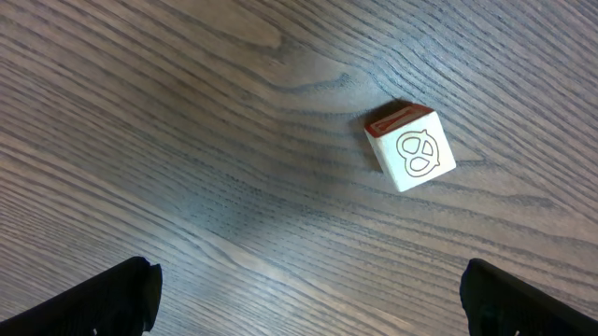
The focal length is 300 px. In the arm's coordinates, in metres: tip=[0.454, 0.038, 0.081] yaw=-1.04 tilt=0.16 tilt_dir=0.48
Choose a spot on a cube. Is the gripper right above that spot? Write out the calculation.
Cube: at (407, 138)
Going straight down, the gripper lands at: (298, 183)
Gap right in the image ≈ 0.050 m
Gap up in the image ≈ 0.033 m
Image right, in the arm's axes = (cos(yaw), sin(yaw)) = (cos(-1.04), sin(-1.04)) = (0.506, -0.862)
Image up, in the arm's axes = (-sin(yaw), cos(yaw)) = (0.862, 0.506)
Move = gap right × image right + gap up × image up = 0.050 × (0.506, -0.862) + 0.033 × (0.862, 0.506) = (0.054, -0.026) m
Target = tip + move = (0.454, 0.038) + (0.054, -0.026) = (0.508, 0.012) m
Distance to move = √(0.054² + (-0.026)²) = 0.060 m
Lined up (within 0.02 m)? 0.060 ≥ 0.02, so no
